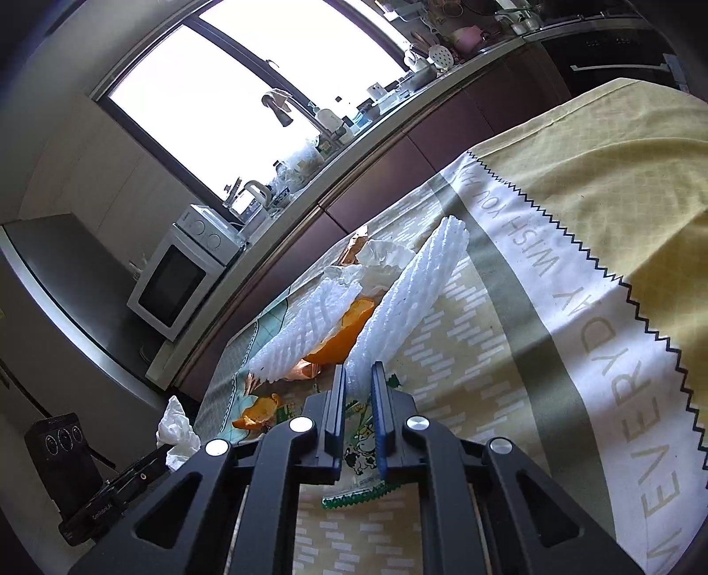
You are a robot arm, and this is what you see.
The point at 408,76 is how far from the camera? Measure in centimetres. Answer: 109.9
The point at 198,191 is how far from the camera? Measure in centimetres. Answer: 103.8
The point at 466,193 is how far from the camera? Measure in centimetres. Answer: 24.3
